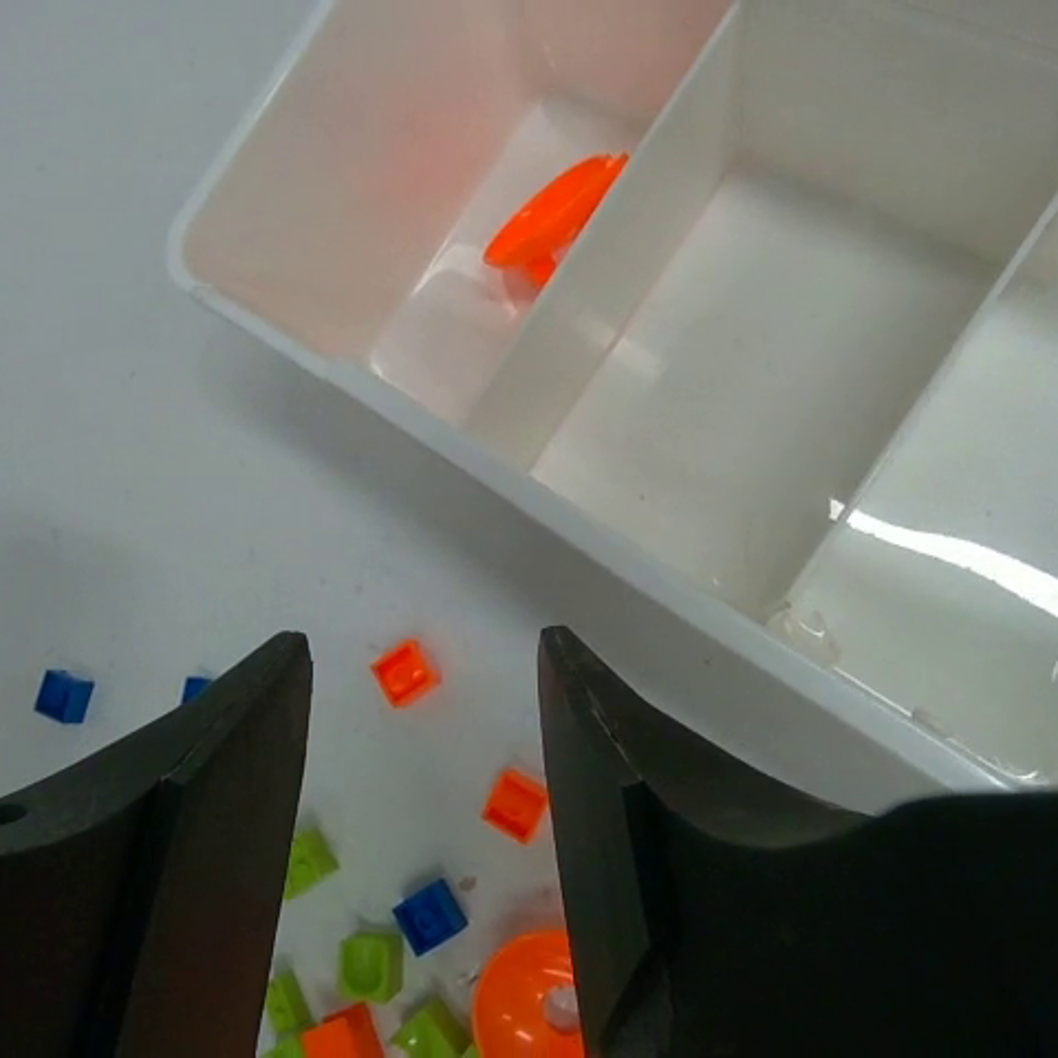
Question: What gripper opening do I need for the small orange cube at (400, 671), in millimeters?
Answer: 19

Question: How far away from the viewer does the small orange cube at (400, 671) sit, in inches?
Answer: 10.8

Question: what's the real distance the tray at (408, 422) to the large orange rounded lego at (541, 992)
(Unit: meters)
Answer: 0.160

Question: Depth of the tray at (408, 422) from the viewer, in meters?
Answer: 0.189

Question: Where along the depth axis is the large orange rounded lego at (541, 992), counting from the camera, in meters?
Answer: 0.236

